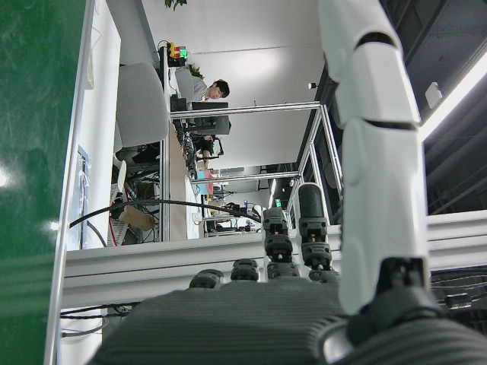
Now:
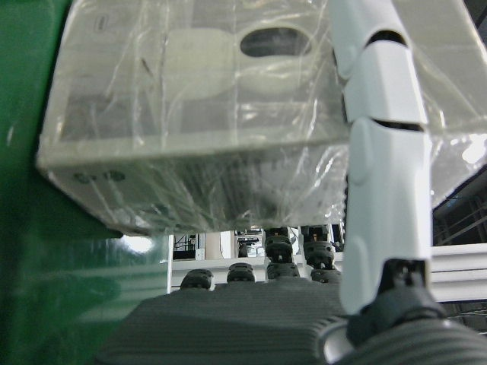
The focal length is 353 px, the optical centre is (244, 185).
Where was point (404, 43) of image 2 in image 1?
moved
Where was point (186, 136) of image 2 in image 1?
out of view
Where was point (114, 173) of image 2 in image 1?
out of view
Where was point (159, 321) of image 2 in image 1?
on the gripper
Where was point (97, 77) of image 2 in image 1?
out of view
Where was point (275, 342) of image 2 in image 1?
on the gripper
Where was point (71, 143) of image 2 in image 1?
out of view
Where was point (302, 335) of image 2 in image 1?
on the gripper
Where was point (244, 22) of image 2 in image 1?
out of view
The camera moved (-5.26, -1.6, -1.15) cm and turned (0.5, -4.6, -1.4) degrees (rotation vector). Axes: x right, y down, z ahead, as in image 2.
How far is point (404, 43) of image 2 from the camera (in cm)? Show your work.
In image 1: it moved, so can't triangulate
Depth ≈ 8.4 cm
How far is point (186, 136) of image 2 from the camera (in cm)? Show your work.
In image 1: out of view, so can't triangulate
Depth ≈ 13.0 cm
